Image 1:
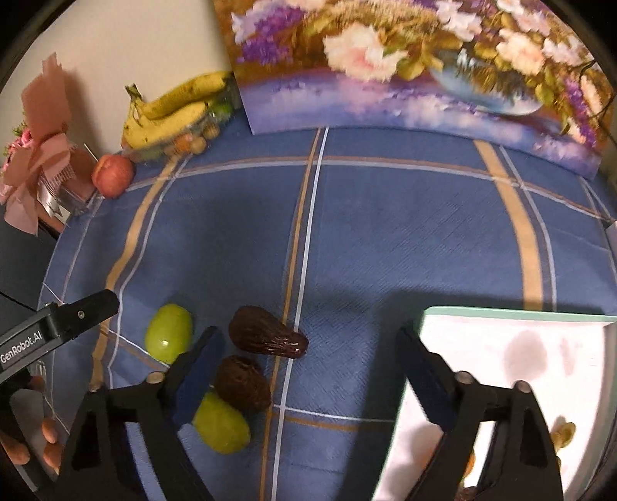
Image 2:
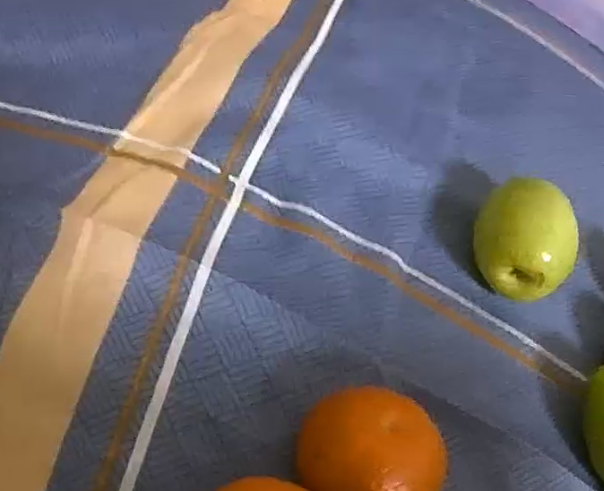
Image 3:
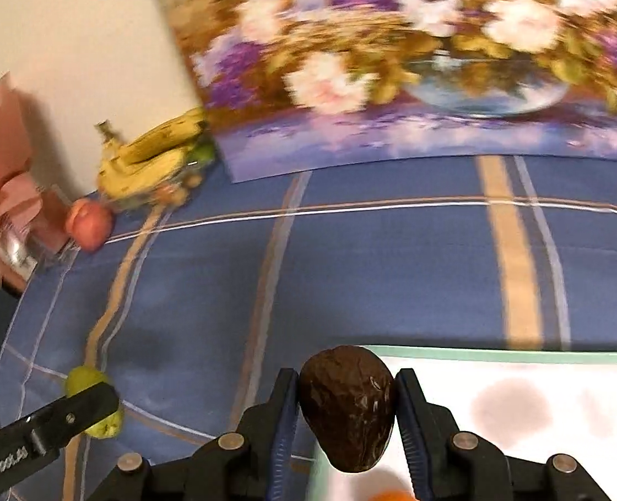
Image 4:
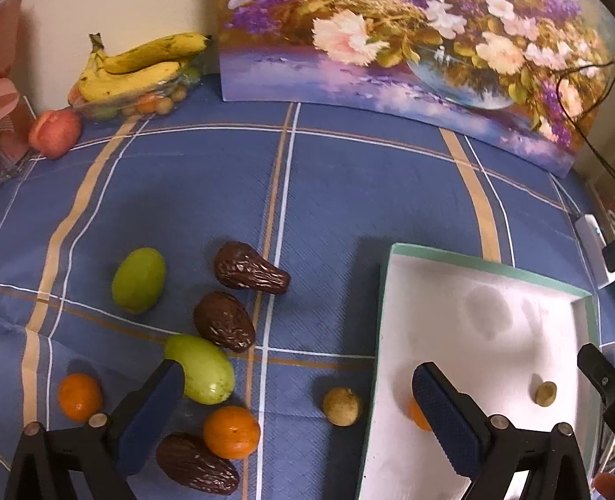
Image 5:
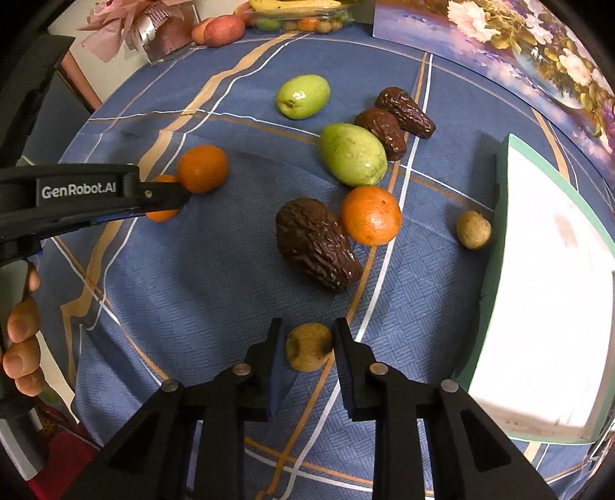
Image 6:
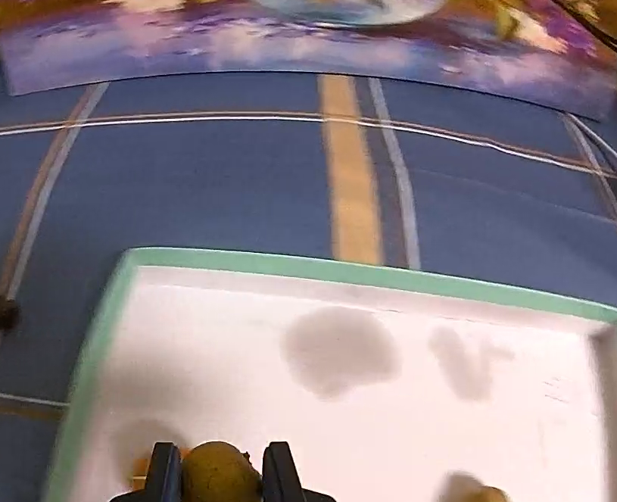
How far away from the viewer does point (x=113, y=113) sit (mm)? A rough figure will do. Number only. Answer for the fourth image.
291
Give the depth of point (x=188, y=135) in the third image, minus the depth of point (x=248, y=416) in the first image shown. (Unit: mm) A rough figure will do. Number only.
244
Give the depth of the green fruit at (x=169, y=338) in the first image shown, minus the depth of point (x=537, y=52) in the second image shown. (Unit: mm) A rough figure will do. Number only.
-155
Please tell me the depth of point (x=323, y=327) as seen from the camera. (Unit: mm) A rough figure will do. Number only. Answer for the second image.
163
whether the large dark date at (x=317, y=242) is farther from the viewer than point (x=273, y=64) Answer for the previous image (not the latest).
No
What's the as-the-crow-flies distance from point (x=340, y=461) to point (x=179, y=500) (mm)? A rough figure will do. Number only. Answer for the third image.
57
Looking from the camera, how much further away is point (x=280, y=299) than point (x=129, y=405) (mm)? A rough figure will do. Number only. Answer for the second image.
30
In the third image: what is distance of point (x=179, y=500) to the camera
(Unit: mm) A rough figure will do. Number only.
58
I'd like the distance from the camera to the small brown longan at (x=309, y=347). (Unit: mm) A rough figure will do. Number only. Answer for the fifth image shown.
108
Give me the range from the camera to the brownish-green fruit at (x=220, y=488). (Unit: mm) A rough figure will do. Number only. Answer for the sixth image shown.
107
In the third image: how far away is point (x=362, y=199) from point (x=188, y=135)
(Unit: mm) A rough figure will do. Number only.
235
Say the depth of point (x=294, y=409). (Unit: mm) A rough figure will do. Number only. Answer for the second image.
147
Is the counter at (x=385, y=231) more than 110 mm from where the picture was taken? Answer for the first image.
Yes
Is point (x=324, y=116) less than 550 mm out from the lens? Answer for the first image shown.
Yes
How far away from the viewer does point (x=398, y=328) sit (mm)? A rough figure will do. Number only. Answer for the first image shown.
152
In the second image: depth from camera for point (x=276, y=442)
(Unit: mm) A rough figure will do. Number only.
141
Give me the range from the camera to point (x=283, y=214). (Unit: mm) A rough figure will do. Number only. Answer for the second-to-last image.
119
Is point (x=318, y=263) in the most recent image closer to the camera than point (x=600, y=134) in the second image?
Yes
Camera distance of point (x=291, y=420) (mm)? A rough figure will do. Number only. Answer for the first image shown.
140
